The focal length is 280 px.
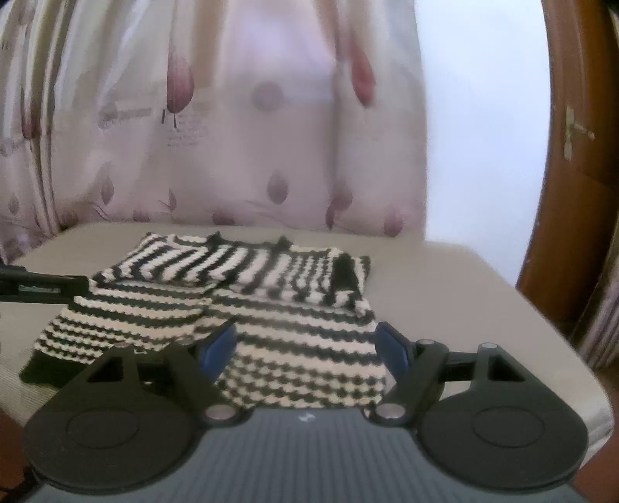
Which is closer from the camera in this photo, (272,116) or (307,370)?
(307,370)

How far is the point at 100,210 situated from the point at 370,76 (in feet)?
2.75

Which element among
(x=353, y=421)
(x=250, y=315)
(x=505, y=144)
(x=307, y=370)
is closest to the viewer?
(x=353, y=421)

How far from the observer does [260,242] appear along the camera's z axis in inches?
24.90

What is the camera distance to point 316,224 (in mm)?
737

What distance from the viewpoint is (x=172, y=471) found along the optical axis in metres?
0.04

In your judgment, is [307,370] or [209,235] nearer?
[307,370]

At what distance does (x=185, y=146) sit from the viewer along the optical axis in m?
0.59

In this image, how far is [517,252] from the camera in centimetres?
74.7

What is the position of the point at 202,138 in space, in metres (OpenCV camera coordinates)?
(-0.236, -0.273, 0.597)

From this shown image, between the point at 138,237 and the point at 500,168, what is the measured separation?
3.189 feet

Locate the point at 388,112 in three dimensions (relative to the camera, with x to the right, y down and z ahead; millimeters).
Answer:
(194, -335, 592)

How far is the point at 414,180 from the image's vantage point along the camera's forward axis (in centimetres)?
66.8

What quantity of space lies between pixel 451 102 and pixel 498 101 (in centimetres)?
15.8

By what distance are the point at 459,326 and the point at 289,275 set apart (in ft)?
0.91

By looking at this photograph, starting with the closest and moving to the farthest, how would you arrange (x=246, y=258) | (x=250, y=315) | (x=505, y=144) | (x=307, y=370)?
(x=307, y=370) < (x=250, y=315) < (x=246, y=258) < (x=505, y=144)

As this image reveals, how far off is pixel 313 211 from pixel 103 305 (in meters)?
0.53

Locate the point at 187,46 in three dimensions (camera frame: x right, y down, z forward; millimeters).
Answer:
(-262, -474, 480)

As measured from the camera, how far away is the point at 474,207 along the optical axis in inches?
27.39

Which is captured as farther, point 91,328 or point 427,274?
point 427,274

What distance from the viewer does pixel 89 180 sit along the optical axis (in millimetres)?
659

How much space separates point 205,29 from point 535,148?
935 mm

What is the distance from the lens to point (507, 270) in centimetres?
77.5
